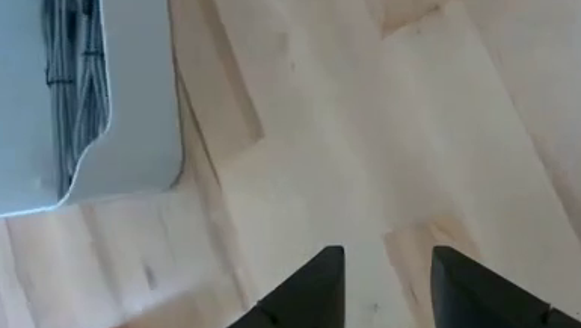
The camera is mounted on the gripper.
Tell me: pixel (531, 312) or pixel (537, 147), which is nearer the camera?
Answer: pixel (531, 312)
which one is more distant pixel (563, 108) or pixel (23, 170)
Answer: pixel (23, 170)
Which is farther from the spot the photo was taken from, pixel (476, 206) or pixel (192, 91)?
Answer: pixel (192, 91)
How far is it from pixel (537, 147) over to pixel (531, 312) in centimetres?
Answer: 16.3 cm
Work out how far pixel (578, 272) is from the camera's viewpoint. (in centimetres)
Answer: 20.0 cm
